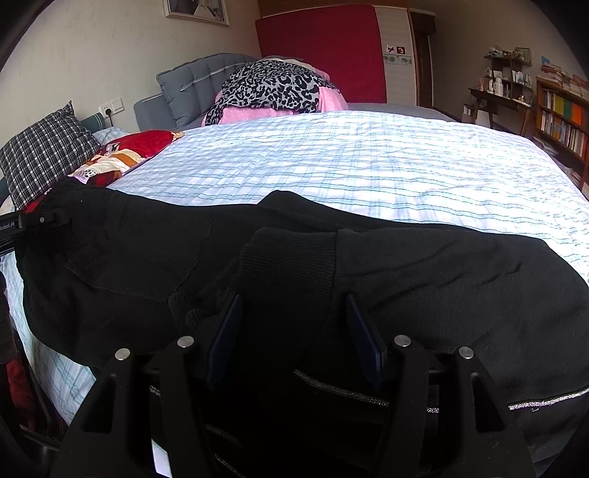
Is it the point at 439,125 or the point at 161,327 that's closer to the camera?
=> the point at 161,327
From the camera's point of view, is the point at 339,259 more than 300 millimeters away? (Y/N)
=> N
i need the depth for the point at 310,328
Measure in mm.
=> 114 millimeters
